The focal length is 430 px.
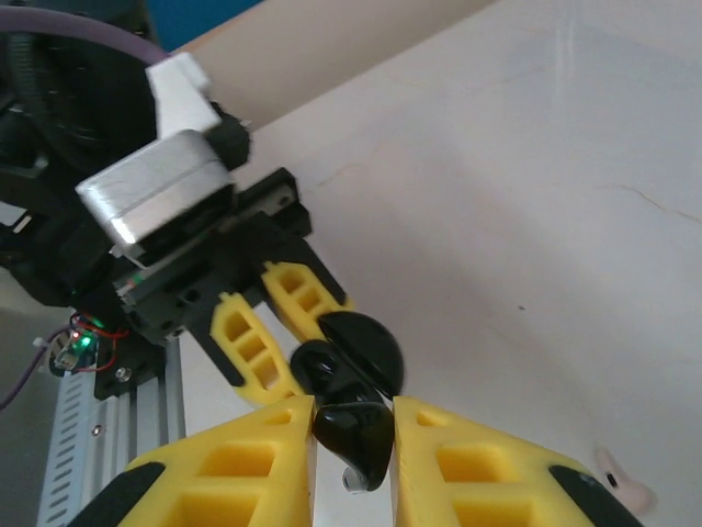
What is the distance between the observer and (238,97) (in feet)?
2.156

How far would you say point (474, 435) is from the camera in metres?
0.072

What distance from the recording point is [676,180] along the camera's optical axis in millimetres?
333

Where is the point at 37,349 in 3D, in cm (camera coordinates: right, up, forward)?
(-34.4, -9.8, 47.2)

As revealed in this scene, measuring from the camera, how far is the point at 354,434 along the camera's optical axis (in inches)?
3.18

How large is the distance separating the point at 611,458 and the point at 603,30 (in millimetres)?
476

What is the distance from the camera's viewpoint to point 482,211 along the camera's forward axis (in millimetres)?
383

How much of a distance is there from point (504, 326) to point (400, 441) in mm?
258

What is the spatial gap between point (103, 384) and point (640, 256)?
46.4 cm

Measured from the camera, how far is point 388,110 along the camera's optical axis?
21.28 inches

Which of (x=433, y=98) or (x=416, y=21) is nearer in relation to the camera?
(x=433, y=98)

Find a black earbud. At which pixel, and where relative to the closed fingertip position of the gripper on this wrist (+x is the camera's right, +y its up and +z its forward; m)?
[358, 436], offset (0.000, 0.001, -0.013)

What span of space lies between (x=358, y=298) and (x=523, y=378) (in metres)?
0.146

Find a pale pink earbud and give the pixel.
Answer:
[622, 491]

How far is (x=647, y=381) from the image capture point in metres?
0.254

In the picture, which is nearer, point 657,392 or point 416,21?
point 657,392

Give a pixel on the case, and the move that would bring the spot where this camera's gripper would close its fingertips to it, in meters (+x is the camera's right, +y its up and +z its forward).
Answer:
(346,356), offset (-0.002, -0.004, 0.082)

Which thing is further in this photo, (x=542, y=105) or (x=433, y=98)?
(x=433, y=98)

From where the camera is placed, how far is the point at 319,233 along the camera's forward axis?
0.441 meters

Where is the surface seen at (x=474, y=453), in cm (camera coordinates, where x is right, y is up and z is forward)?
(2.1, -3.1, 7.0)
